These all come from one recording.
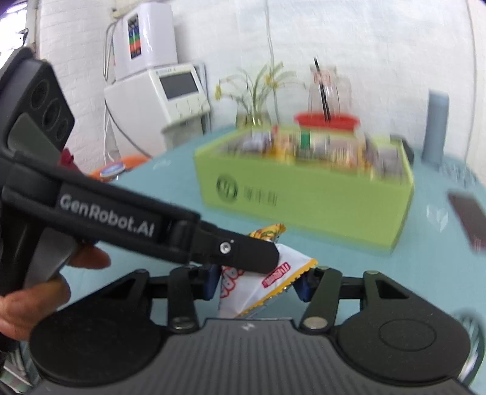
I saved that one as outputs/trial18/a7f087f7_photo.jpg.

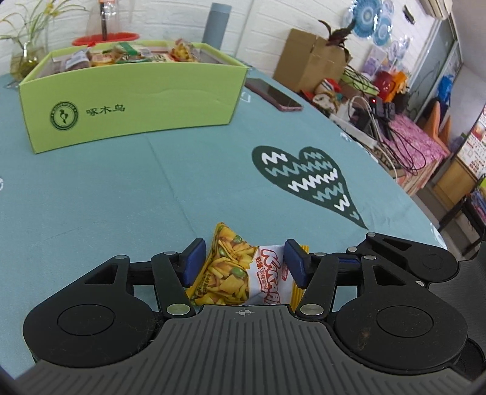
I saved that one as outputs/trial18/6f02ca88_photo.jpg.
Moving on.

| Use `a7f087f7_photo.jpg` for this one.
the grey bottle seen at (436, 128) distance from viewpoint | 38.4 cm |
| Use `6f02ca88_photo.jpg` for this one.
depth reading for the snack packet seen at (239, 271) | 12.8 cm |
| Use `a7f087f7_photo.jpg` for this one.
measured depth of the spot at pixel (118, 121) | 84.7 cm |
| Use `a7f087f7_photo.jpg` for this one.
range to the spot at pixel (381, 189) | 19.8 cm |
